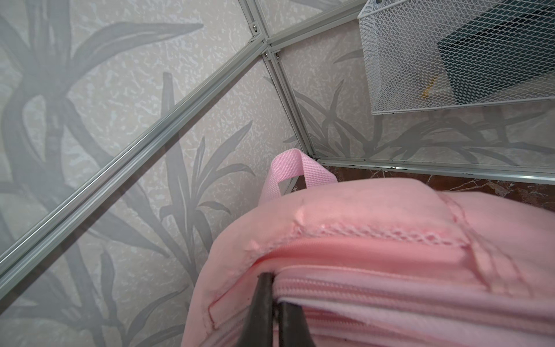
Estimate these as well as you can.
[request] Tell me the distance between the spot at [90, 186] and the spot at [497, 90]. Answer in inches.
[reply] 24.3
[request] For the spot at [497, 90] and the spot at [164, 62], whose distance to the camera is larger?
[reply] spot at [164, 62]
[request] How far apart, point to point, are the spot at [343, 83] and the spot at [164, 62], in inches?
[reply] 16.6
